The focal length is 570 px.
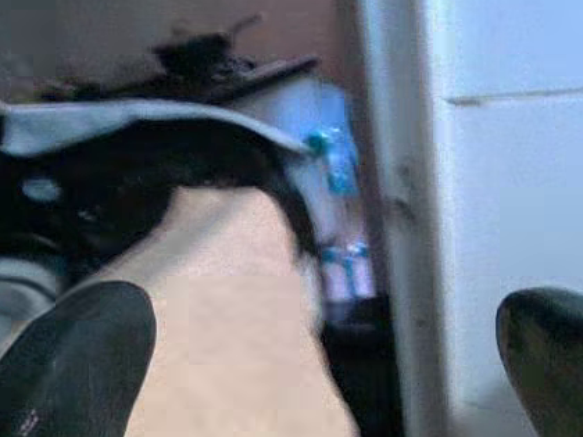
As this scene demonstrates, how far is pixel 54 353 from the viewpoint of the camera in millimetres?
71

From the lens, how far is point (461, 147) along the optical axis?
42.3 centimetres

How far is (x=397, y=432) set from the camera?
568 mm

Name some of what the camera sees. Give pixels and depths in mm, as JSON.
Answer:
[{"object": "beige cloth", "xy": [238, 380], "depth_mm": 281}]

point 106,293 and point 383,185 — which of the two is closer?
point 106,293

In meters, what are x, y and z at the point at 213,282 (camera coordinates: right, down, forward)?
(-0.039, 0.033, 0.283)

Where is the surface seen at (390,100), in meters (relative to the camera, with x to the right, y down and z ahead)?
(0.073, -0.086, 0.422)

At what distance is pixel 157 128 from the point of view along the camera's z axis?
40.8 centimetres

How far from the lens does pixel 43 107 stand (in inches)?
18.52

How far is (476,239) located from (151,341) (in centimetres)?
38.1

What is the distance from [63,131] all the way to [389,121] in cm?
25.7

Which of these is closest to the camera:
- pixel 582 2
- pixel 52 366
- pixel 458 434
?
pixel 52 366

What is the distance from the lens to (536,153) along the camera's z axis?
40.2cm

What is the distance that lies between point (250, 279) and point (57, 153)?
23.6cm

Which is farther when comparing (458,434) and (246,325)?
(458,434)

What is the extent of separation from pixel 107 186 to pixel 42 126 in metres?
0.092

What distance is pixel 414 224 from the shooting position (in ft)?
1.478

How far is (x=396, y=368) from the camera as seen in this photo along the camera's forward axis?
528 millimetres
